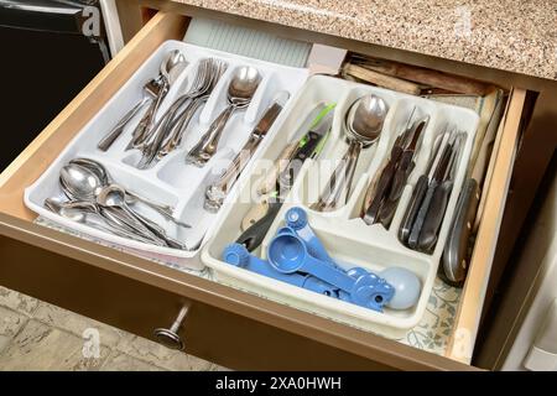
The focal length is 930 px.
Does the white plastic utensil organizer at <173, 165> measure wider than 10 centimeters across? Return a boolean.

true

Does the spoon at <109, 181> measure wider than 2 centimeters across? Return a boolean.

true

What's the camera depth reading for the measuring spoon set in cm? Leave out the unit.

104.9

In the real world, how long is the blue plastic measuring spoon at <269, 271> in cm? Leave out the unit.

13.8

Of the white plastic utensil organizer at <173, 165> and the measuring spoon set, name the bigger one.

white plastic utensil organizer

